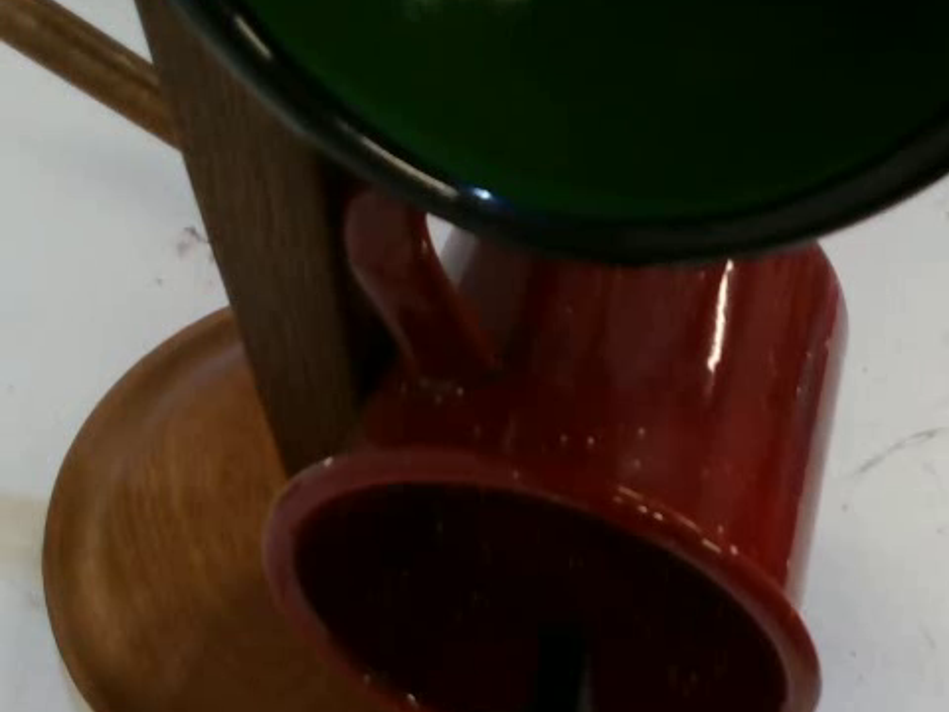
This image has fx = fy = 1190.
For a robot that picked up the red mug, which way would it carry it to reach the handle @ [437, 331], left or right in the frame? left
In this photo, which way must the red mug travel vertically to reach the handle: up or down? up
